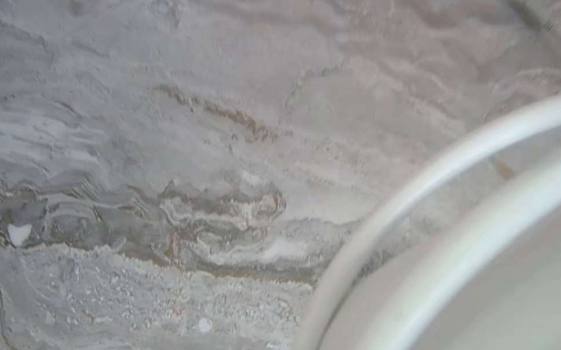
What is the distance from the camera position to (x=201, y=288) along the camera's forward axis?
0.305 meters

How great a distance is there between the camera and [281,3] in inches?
14.87

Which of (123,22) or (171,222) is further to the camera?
(123,22)

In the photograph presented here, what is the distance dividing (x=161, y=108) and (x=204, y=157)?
6.3cm

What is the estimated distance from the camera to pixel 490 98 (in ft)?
1.057

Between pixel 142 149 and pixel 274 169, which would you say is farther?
pixel 142 149

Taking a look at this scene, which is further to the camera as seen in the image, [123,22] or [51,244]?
[123,22]

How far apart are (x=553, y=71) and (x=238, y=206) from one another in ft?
0.942

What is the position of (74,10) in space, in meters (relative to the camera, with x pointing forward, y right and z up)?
(0.406, -0.205, 0.152)

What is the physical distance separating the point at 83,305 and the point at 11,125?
0.579 feet

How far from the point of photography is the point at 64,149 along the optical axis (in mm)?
358

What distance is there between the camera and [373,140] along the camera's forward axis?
1.063 feet

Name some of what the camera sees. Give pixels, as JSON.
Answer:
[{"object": "band", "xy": [433, 296]}]

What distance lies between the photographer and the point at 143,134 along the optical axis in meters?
0.353

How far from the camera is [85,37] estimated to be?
394 millimetres

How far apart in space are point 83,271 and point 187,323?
3.82 inches

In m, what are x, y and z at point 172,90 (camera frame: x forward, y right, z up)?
(0.363, -0.097, 0.071)

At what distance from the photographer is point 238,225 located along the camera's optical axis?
12.46 inches
